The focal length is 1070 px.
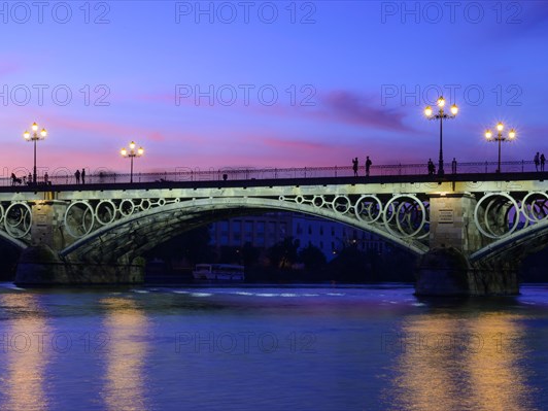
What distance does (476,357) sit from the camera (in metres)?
24.7

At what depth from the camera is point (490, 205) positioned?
214 ft

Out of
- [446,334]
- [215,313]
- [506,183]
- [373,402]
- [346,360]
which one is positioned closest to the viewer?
[373,402]

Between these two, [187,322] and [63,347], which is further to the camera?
[187,322]

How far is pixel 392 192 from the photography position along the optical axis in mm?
66236

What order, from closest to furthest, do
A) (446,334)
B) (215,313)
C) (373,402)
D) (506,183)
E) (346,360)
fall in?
(373,402) < (346,360) < (446,334) < (215,313) < (506,183)

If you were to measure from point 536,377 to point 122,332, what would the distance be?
14.4m

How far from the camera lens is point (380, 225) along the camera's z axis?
219ft

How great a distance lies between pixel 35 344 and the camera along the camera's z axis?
2709 centimetres

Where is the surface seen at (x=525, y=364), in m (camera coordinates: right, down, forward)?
(5.53, 3.48, 23.46)

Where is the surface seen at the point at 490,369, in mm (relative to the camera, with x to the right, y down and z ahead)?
(4530, 3421, 22319)

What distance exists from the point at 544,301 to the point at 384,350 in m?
37.5

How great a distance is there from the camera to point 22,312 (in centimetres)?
4224

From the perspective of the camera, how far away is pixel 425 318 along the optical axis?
4068 cm

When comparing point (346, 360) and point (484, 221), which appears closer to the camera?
point (346, 360)

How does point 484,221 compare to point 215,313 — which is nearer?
point 215,313

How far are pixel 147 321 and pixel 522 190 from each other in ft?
102

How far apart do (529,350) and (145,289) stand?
171ft

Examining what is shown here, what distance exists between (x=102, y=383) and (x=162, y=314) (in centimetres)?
2248

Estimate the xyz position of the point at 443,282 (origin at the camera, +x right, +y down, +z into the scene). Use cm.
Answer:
(989, 451, 6236)

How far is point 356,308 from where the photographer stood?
165ft

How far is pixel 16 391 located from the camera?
1852cm

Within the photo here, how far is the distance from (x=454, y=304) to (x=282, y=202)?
20.9 m
